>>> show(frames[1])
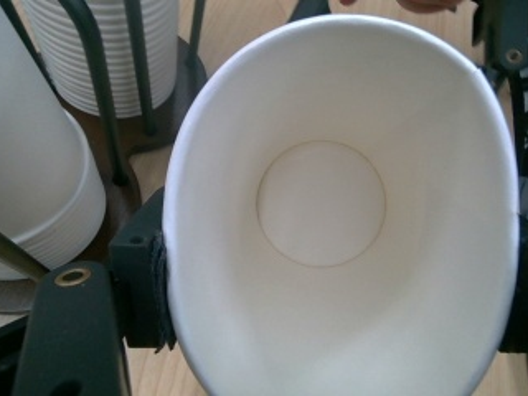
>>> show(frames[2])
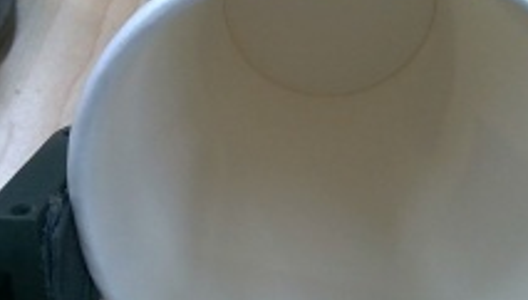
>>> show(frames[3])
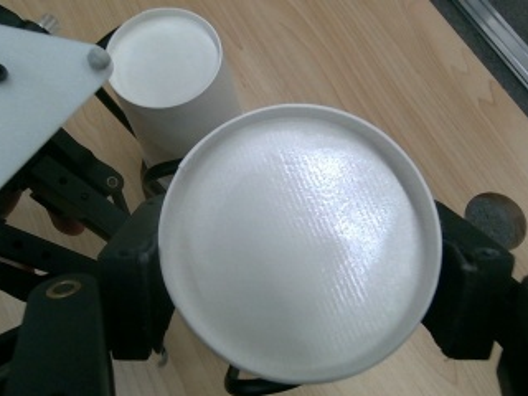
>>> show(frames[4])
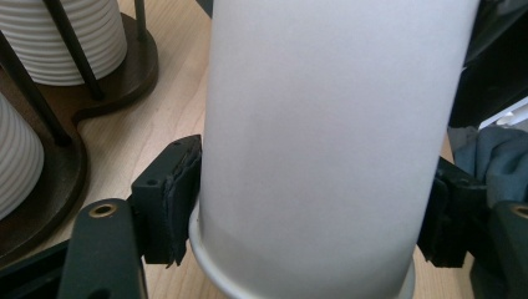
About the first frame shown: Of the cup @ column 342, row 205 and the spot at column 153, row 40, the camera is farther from the spot at column 153, row 40.
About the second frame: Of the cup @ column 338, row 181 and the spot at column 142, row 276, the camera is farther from the cup @ column 338, row 181.
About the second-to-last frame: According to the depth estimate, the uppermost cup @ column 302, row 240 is three inches from the camera.
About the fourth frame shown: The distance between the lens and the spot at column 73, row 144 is six inches.
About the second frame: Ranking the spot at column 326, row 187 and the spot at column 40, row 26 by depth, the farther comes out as the spot at column 40, row 26.
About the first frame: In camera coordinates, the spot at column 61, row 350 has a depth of two inches.
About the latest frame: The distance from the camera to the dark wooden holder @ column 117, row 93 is seven inches.
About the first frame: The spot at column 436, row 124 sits three inches from the camera.
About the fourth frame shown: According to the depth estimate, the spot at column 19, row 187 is five inches from the camera.
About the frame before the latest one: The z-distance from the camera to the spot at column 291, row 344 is three inches.
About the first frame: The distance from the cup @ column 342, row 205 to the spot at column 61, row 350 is four inches.
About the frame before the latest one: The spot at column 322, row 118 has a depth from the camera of three inches.
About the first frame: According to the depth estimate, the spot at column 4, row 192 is five inches from the camera.
